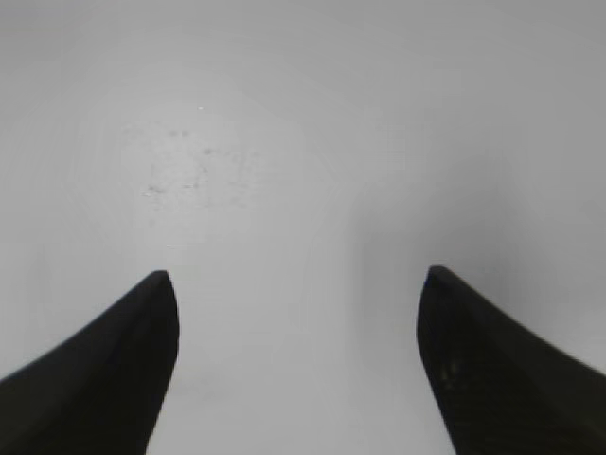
1. From the camera, how far is the spot at x=14, y=57? Use a full sentence.
From the look of it, the spot at x=14, y=57 is 14.5 inches from the camera.
2. Depth reading at the spot at x=401, y=169? Use a full sentence.
Relative to the camera, the spot at x=401, y=169 sits at a depth of 14.6 inches.
3. What is the distance between the spot at x=14, y=57 and the spot at x=46, y=180, measured point to point? Use a full sentence.
The 3D distance between the spot at x=14, y=57 and the spot at x=46, y=180 comes to 3.9 inches.
4. what depth is the spot at x=521, y=187 at
Use a full sentence.
Seen from the camera, the spot at x=521, y=187 lies at a depth of 14.6 inches.
5. I want to know how far the spot at x=567, y=52 is from the camera. Tell me briefly.
The spot at x=567, y=52 sits 14.4 inches from the camera.
